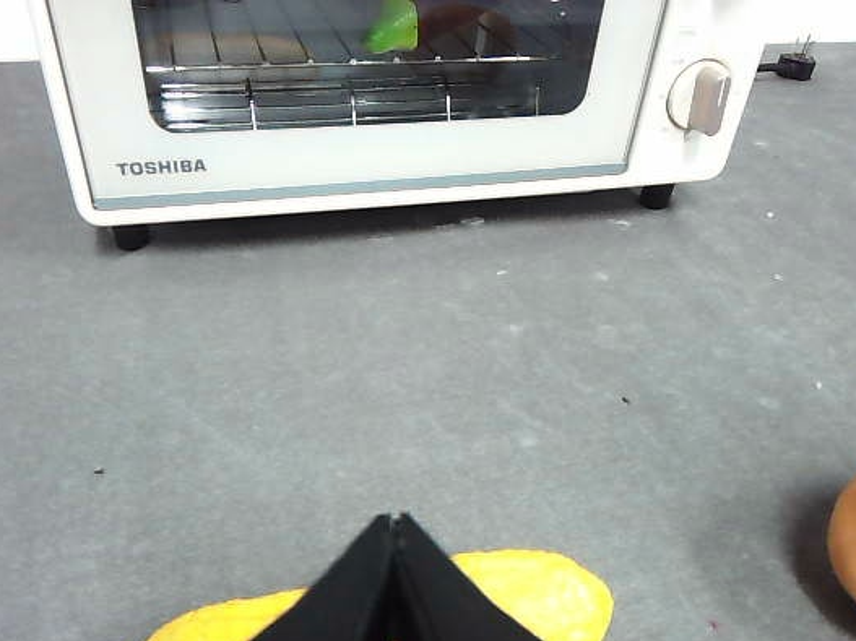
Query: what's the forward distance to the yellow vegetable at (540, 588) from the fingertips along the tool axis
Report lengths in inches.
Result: About 2.6in.
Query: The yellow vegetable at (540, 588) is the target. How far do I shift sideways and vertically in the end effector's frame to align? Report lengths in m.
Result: 0.039m to the right, then 0.051m down.
